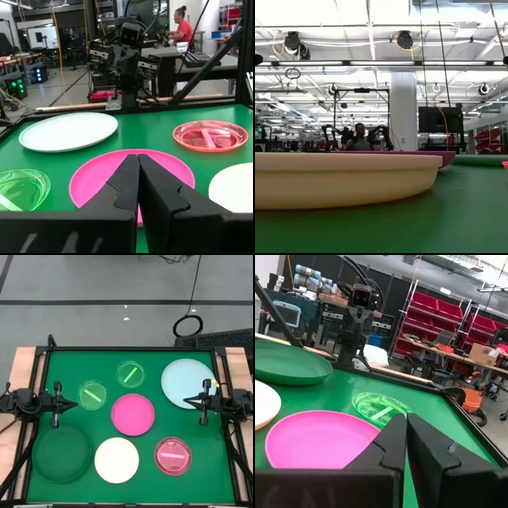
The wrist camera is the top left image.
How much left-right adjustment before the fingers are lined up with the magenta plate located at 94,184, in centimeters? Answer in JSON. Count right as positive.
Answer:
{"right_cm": -5.0}
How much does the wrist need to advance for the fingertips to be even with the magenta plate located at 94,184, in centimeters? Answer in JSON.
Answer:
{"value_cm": 23.4}
